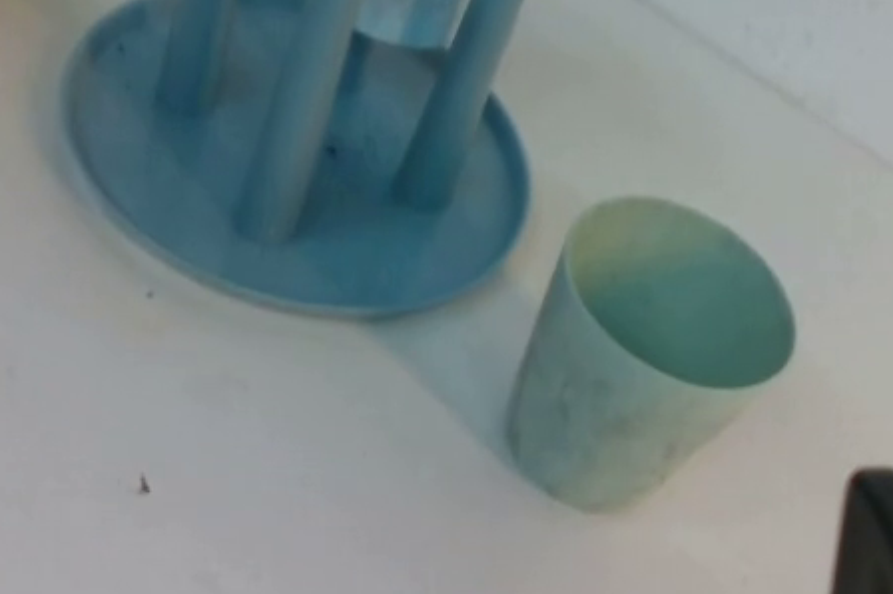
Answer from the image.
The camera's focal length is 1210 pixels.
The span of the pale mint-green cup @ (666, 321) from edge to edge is 6.7 centimeters.
